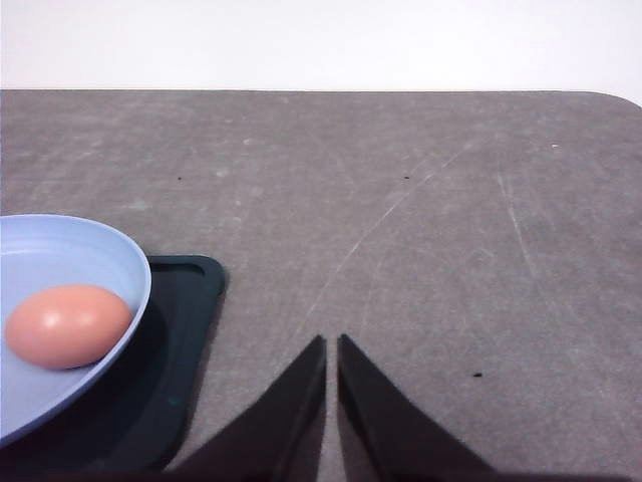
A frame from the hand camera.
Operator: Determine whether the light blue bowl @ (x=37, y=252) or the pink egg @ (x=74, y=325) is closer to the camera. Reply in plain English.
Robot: The closer one is the pink egg.
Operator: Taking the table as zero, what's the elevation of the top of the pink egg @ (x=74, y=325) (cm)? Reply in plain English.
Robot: It reaches 4.5 cm.
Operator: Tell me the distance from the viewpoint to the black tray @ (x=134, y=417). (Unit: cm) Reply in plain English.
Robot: 22.9 cm, roughly.
